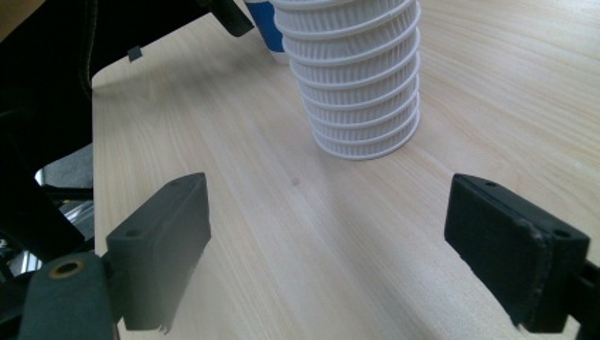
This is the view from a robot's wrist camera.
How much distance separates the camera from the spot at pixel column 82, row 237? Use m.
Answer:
0.492m
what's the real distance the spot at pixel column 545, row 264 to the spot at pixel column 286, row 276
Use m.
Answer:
0.129m
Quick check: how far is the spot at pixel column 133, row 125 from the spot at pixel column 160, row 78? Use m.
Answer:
0.088m
